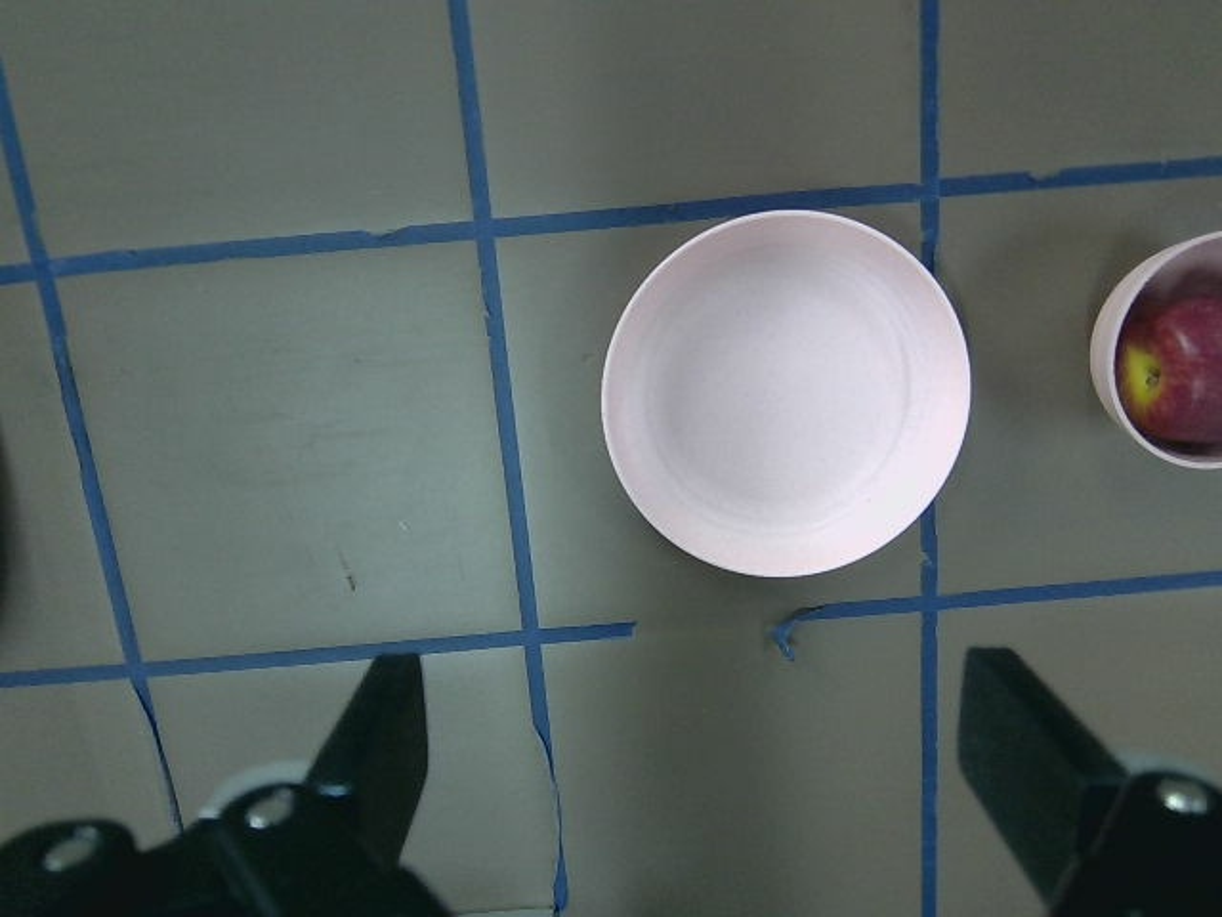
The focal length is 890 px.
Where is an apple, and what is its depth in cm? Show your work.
Position in the image: (1169, 348)
Edges: (1168, 302), (1168, 440)
Span in pixels = 440 - 302 = 138 px
Real span ≈ 7.1 cm
Depth = focal length · real span / span in pixels = 890 · 7.1 / 138 = 45.8 cm
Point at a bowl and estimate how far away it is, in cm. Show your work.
Position in the image: (787, 381)
Edges: (602, 393), (969, 393)
Span in pixels = 969 - 602 = 367 px
Real span ≈ 19.7 cm
Depth = focal length · real span / span in pixels = 890 · 19.7 / 367 = 47.8 cm
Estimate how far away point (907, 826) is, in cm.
57.5
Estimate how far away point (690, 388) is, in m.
0.50
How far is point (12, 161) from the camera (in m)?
0.47
